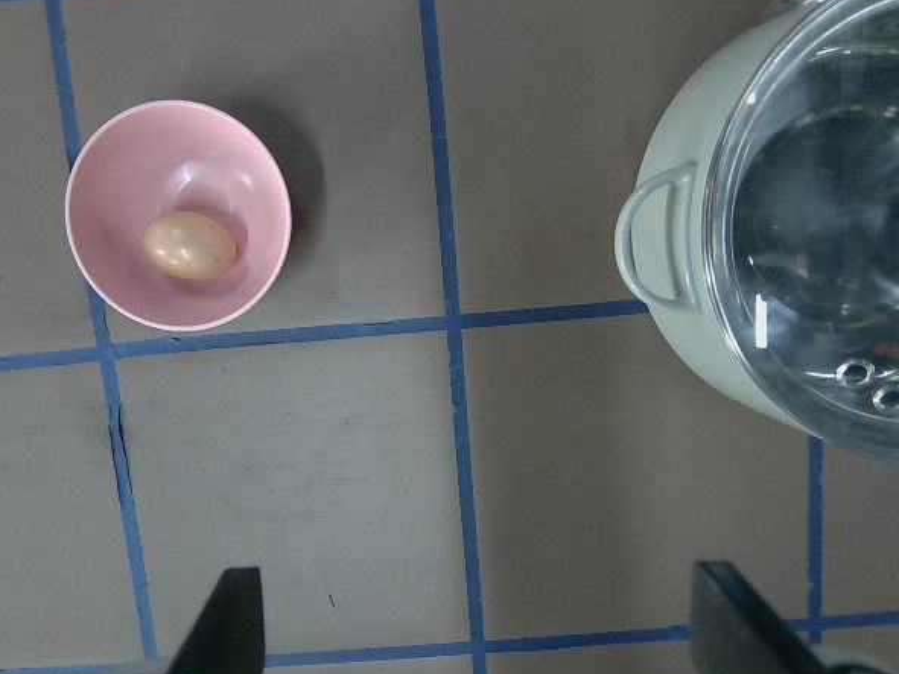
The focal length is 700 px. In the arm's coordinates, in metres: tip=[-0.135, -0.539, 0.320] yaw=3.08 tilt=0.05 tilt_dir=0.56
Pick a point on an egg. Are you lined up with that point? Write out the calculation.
Egg: pixel (187, 244)
Spot straight below the gripper: (453, 351)
Offset right in the picture ≈ -0.164 m
Offset up in the picture ≈ 0.075 m
Picture right, in the arm's axes = (cos(yaw), sin(yaw)) = (cos(3.08), sin(3.08)) = (-0.998, 0.062)
Picture up, in the arm's axes = (-sin(yaw), cos(yaw)) = (-0.062, -0.998)
Move = offset right × picture right + offset up × picture up = -0.164 × (-0.998, 0.062) + 0.075 × (-0.062, -0.998) = (0.159, -0.085) m
Target = tip + move = (-0.135, -0.539) + (0.159, -0.085) = (0.024, -0.624) m
Distance to move = √(0.159² + (-0.085)²) = 0.180 m
Lined up (within 0.02 m)? 0.180 ≥ 0.02, so no
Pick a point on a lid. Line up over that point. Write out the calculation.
Lid: pixel (802, 189)
Spot straight below the gripper: (453, 351)
Offset right in the picture ≈ 0.206 m
Offset up in the picture ≈ 0.103 m
Picture right, in the arm's axes = (cos(yaw), sin(yaw)) = (cos(3.08), sin(3.08)) = (-0.998, 0.062)
Picture up, in the arm's axes = (-sin(yaw), cos(yaw)) = (-0.062, -0.998)
Move = offset right × picture right + offset up × picture up = 0.206 × (-0.998, 0.062) + 0.103 × (-0.062, -0.998) = (-0.212, -0.090) m
Target = tip + move = (-0.135, -0.539) + (-0.212, -0.090) = (-0.347, -0.629) m
Distance to move = √((-0.212)² + (-0.090)²) = 0.230 m
Lined up to begin with (within 0.02 m)? 0.230 ≥ 0.02, so no
